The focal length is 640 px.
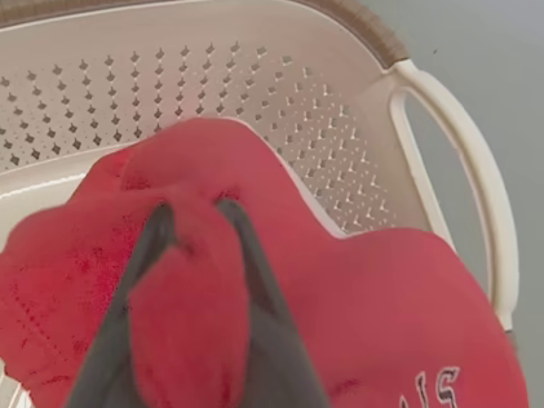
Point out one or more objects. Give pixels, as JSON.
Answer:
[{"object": "red jersey", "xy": [383, 315]}, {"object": "handle", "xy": [476, 173]}]

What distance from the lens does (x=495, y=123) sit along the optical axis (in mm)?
462

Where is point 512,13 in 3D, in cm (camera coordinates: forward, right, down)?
(48.8, 17.9, -14.3)

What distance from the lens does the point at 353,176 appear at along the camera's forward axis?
1.090 feet

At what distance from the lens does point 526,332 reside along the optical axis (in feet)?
1.417

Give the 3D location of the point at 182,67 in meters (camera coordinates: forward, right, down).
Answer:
(0.321, -0.046, -0.069)

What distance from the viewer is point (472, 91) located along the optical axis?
466 millimetres

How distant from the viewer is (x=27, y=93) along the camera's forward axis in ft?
1.008

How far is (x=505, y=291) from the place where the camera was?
0.246 metres

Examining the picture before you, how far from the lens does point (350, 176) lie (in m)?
0.334

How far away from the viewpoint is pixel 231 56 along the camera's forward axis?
0.318 metres
